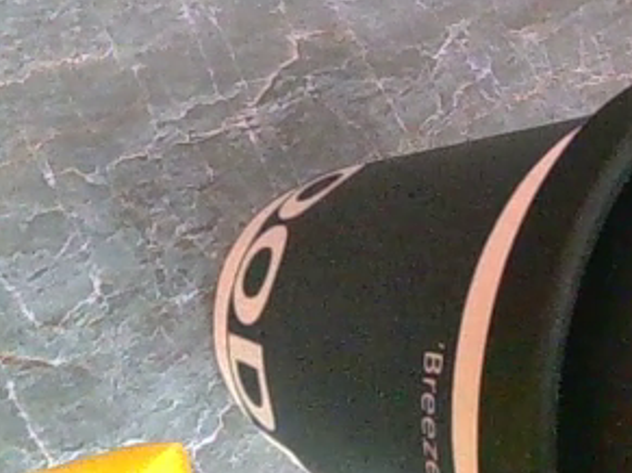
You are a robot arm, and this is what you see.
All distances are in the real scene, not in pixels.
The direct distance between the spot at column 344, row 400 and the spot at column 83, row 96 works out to 8.4 centimetres.
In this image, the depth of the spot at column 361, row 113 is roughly 20.3 centimetres.
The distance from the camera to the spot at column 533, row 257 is 9.1 centimetres.
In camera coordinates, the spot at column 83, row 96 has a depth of 17.1 centimetres.
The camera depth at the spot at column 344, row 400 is 12.5 centimetres.
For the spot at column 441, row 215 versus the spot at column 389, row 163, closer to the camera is the spot at column 441, row 215.
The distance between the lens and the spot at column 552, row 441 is 8.6 centimetres.
